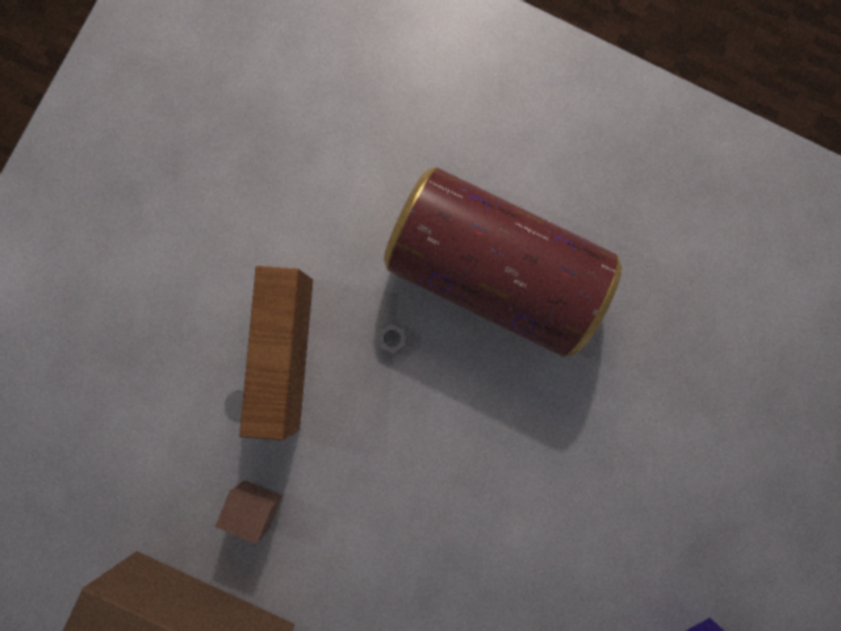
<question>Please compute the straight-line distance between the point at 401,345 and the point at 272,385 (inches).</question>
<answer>3</answer>
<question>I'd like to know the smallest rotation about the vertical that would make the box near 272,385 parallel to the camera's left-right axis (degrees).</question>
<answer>86</answer>
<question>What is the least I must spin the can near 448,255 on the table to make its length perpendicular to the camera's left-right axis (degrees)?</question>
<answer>64</answer>
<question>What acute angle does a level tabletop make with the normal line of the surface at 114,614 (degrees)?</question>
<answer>89</answer>
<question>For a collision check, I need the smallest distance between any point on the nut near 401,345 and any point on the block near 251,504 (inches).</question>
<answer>4</answer>
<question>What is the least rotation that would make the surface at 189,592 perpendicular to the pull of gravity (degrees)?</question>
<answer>90</answer>
